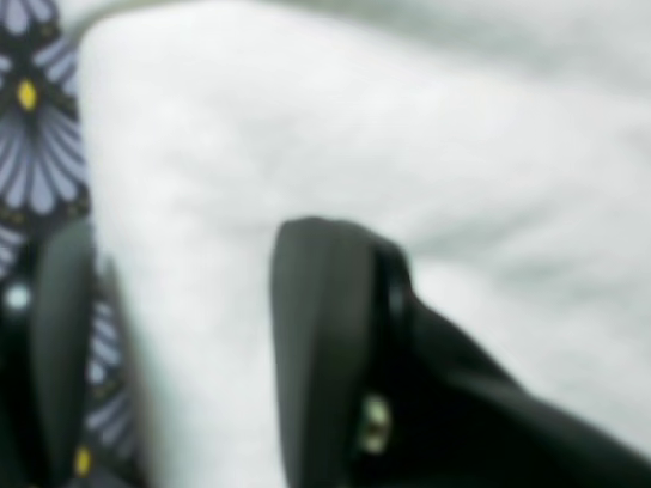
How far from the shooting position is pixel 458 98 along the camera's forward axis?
137 mm

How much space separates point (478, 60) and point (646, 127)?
3.6 cm

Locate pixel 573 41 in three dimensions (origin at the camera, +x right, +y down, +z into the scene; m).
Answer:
(0.047, -0.039, 0.143)

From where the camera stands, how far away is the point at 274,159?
4.94 inches

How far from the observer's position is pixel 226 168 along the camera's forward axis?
0.404 ft

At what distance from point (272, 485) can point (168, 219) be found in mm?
53

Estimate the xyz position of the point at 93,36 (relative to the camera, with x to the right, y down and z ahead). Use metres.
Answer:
(-0.044, -0.040, 0.121)

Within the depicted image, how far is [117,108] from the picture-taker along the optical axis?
12.0 centimetres

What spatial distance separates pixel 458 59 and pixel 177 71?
0.055m

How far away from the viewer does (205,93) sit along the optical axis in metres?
0.122

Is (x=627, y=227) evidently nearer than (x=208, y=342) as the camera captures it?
No

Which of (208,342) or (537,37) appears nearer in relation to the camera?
(208,342)

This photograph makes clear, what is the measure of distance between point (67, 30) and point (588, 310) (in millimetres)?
116

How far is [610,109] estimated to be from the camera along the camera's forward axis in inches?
5.70

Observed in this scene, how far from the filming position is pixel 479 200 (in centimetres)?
13.4

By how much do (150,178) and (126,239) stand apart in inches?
0.48

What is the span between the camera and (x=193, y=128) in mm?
122

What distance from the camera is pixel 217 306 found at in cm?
11.8

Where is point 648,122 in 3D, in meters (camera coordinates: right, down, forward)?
(0.062, -0.023, 0.146)

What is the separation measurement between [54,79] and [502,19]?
0.296 ft
